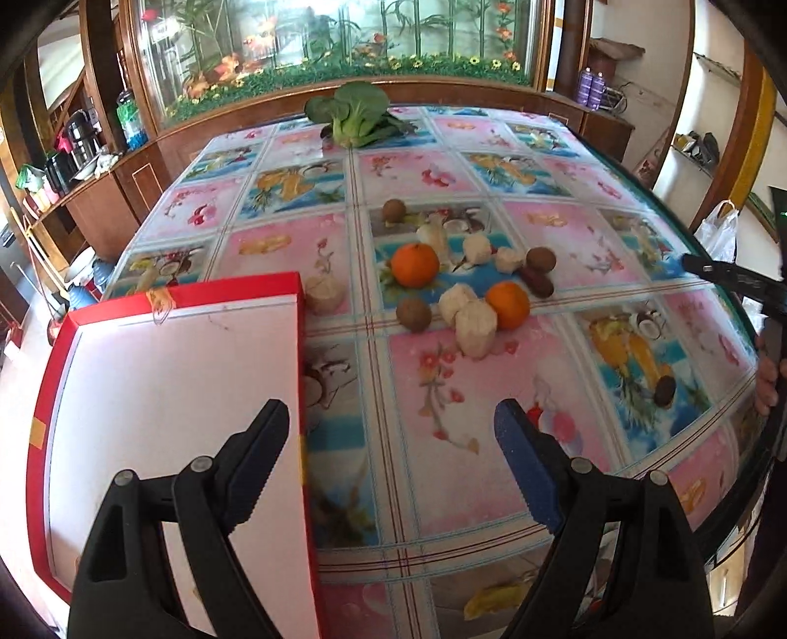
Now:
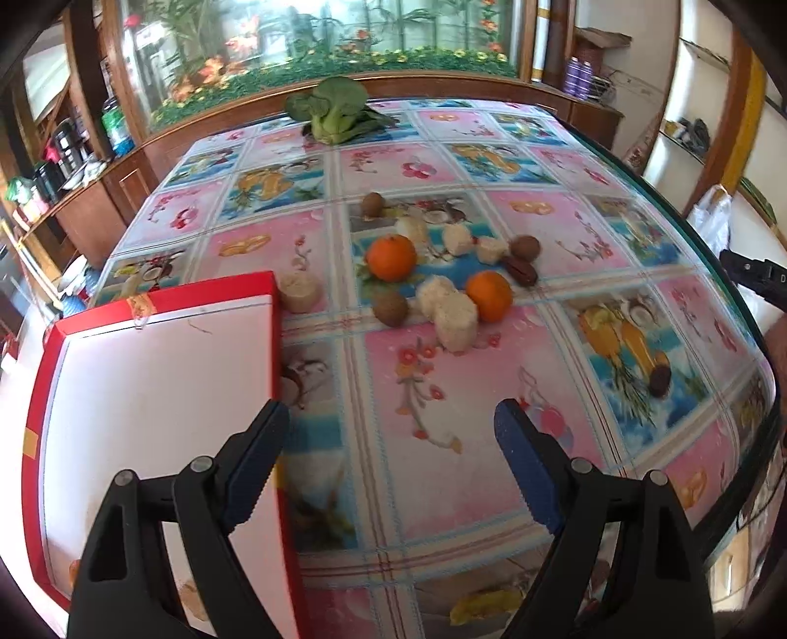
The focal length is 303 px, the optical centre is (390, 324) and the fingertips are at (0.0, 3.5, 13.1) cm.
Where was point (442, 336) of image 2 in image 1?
[463, 342]
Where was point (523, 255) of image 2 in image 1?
[539, 267]
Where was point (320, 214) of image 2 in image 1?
[342, 217]
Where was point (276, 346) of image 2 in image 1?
[301, 346]
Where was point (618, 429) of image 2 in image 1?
[624, 435]
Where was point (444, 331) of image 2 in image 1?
[465, 337]
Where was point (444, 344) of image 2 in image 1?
[464, 350]
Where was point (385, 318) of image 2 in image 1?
[408, 322]
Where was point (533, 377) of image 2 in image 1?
[547, 384]
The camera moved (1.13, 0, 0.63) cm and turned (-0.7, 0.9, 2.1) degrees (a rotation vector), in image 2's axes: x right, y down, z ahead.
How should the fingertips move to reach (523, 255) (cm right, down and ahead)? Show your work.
Match in image 1: (539, 267)
Lens distortion: too large to triangulate
Depth ≈ 20.7 cm
Right of the camera ≈ 10.0 cm
Down from the camera ≈ -5.1 cm
Offset = (right, down, depth) − fingertips = (10.0, -5.1, 20.7) − (0.0, 3.5, 13.1) = (10.0, -8.6, 7.6) cm
Between the fingers? no
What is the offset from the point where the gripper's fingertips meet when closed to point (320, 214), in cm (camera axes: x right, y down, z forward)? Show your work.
Match in image 1: (342, 217)
Lens distortion: too large to triangulate
Depth ≈ 26.3 cm
Right of the camera ≈ -6.5 cm
Down from the camera ≈ -10.2 cm
Offset = (right, down, depth) − fingertips = (-6.5, -10.2, 26.3) − (0.0, 3.5, 13.1) = (-6.5, -13.7, 13.2) cm
Between the fingers? no
